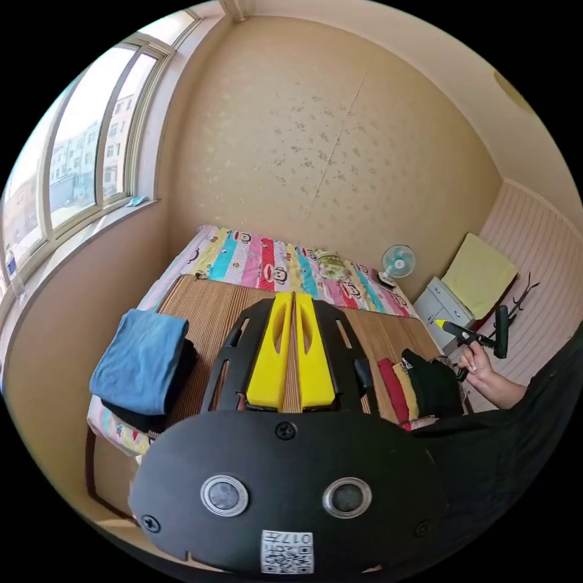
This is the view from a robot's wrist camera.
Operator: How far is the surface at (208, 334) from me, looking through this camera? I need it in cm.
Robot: about 77.0 centimeters
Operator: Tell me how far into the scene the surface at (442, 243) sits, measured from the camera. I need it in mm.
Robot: about 1856 millimeters
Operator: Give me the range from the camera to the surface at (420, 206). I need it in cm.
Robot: about 153.5 centimeters
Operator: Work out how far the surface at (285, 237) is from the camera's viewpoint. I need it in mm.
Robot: about 1750 millimeters
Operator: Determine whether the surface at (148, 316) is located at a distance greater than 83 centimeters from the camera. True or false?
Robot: false
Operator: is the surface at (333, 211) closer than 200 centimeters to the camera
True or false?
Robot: true
